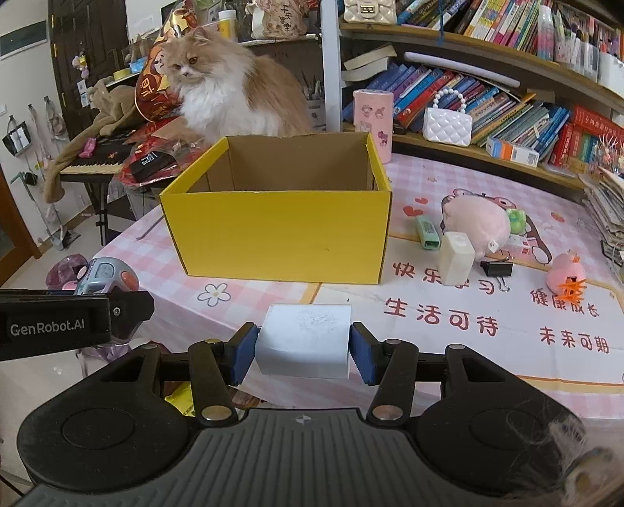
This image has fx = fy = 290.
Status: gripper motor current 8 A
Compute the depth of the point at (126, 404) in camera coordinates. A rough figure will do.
~5 centimeters
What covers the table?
A pink and white checked tablecloth
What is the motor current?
The gripper motor current is 8 A.
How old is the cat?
Can't tell from the photo
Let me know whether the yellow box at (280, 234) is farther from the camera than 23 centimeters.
yes
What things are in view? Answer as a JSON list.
["cat", "yellow box", "white block", "books", "bookshelf", "white handbag", "pink piggy figure", "keyboard", "tablecloth", "gripper"]
